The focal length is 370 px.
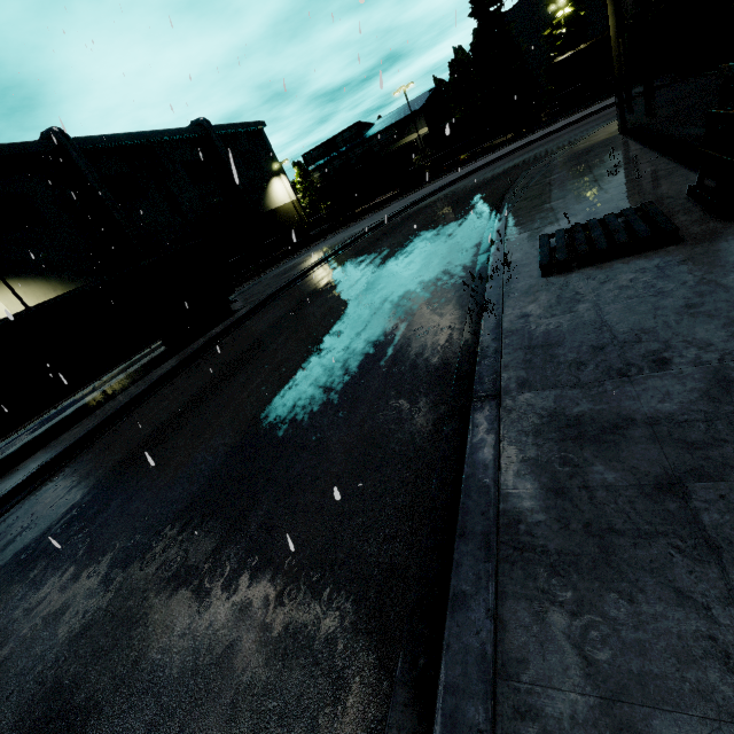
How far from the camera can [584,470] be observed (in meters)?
3.04

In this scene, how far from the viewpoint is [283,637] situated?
320 centimetres

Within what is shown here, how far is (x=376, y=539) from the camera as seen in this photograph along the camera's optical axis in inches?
144

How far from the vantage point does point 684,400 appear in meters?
3.21

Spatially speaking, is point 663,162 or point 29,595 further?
point 663,162

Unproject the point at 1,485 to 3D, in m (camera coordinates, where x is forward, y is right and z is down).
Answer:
(9.72, -9.67, 3.14)

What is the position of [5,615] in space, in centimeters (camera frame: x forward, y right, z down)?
(519, -511, 351)

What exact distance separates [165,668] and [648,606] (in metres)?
4.00

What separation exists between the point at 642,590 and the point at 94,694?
15.7ft

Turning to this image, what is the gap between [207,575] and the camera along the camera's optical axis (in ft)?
13.8

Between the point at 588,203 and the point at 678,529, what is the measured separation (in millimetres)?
9251

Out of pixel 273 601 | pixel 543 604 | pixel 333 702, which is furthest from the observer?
pixel 273 601

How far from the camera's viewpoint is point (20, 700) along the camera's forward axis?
381 cm

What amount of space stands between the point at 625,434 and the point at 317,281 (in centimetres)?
1590

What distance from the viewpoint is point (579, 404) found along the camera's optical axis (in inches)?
145

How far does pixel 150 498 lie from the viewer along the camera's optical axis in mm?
6309

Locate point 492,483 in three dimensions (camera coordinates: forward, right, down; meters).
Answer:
(3.29, 1.13, 1.04)

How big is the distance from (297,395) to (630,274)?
5.97 metres

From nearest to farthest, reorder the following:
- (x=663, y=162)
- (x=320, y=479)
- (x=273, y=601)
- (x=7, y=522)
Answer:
(x=273, y=601) → (x=320, y=479) → (x=7, y=522) → (x=663, y=162)

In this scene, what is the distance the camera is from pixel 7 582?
5938 millimetres

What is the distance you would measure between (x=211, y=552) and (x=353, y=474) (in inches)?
77.7

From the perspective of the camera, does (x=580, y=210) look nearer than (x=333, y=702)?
No
